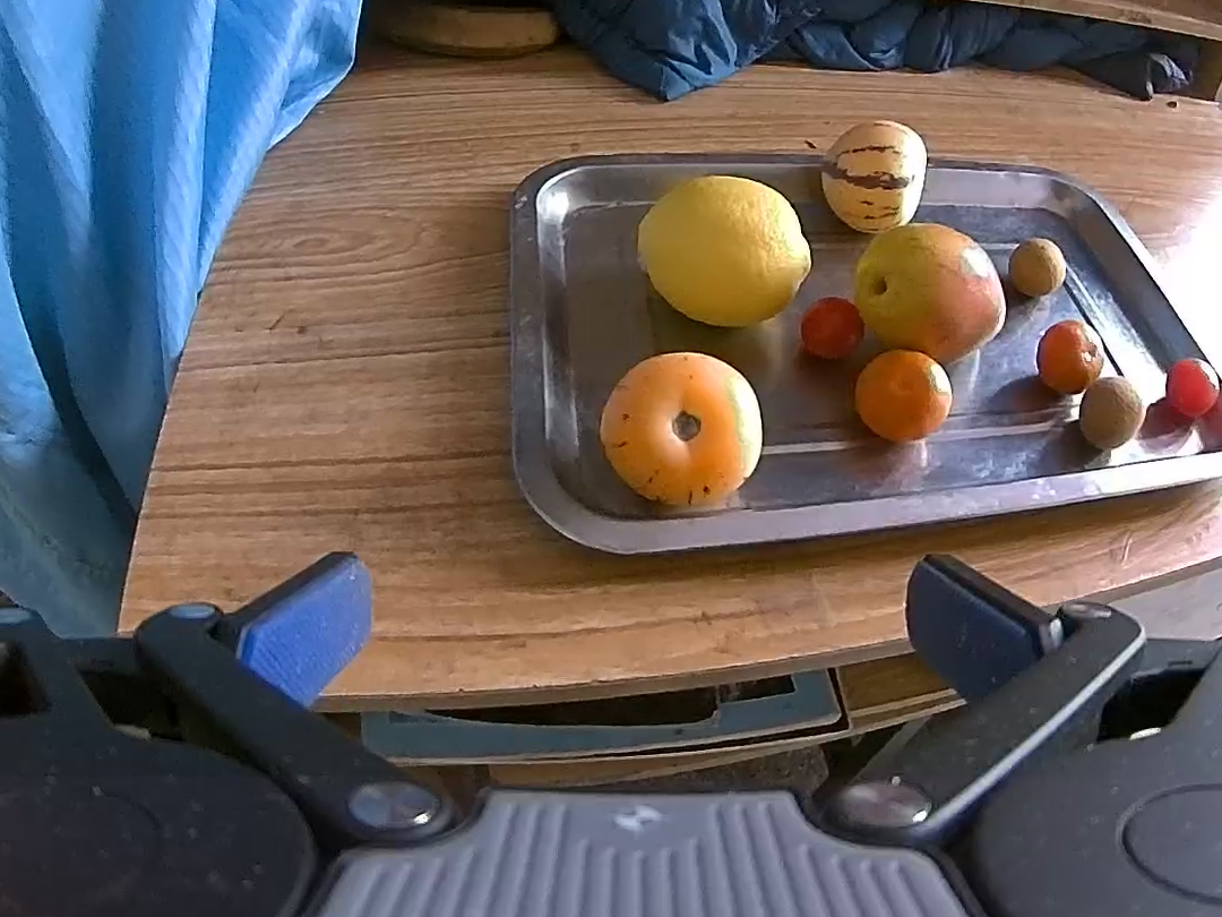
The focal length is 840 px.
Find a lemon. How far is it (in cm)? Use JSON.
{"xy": [722, 249], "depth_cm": 28.9}
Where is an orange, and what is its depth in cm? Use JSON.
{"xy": [904, 392], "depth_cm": 26.8}
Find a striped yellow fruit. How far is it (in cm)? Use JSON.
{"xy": [872, 172], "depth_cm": 33.4}
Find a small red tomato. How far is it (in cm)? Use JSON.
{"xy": [829, 325], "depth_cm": 29.8}
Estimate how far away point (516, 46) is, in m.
0.456
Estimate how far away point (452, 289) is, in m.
0.324
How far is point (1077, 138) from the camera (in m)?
0.455
